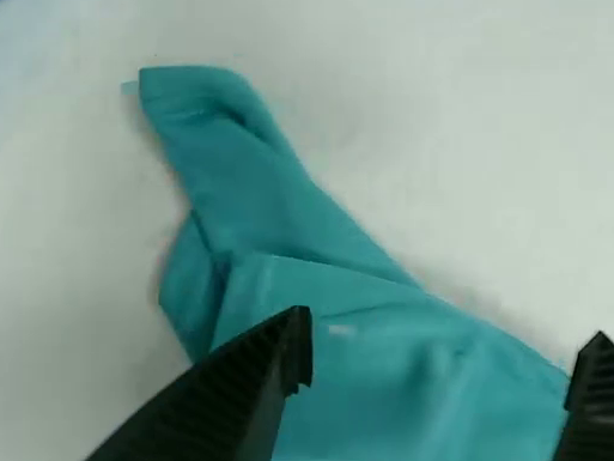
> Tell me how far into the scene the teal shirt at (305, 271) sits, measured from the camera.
8.3 inches.
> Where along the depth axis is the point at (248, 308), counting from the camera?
8.3 inches.
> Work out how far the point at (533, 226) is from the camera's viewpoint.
9.0 inches.
